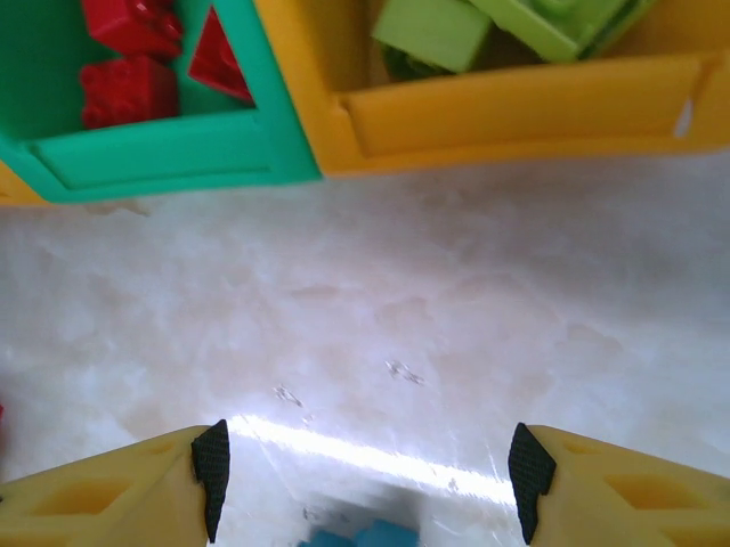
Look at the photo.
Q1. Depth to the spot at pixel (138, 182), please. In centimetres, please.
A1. 16.7

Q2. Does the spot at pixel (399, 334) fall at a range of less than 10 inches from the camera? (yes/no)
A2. yes

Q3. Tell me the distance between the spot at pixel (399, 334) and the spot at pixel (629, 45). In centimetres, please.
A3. 12.9

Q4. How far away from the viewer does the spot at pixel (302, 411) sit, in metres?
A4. 0.193

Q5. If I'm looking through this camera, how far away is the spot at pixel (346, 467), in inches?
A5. 7.4

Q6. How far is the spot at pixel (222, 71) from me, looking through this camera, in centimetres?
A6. 16.7

